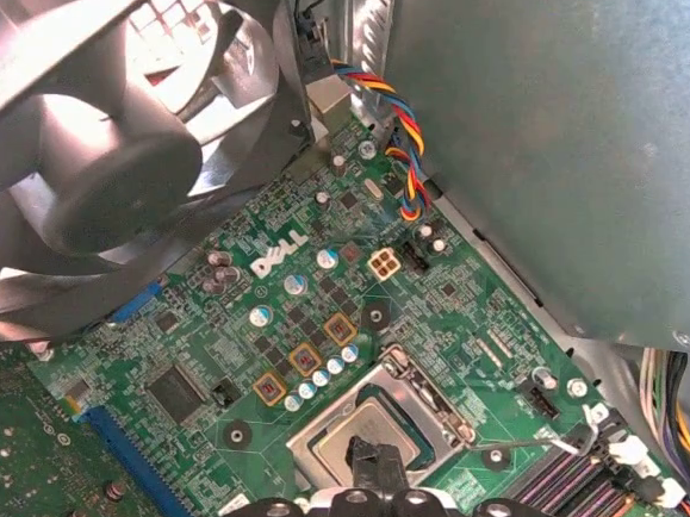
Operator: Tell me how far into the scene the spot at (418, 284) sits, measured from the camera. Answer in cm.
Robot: About 19.7 centimeters.
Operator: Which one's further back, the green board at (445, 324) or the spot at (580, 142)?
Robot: The green board at (445, 324).
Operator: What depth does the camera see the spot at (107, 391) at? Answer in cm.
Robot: About 19.3 centimeters.
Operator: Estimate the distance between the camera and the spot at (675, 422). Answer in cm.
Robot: About 17.9 centimeters.
